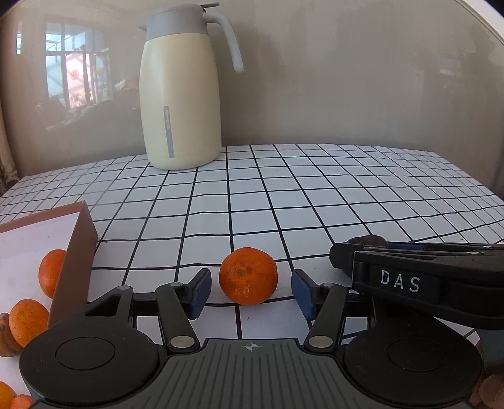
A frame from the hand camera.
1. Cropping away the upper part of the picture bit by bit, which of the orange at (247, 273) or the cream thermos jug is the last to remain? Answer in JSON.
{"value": "the orange"}
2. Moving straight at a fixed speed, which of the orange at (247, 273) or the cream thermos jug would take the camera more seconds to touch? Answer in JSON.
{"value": "the cream thermos jug"}
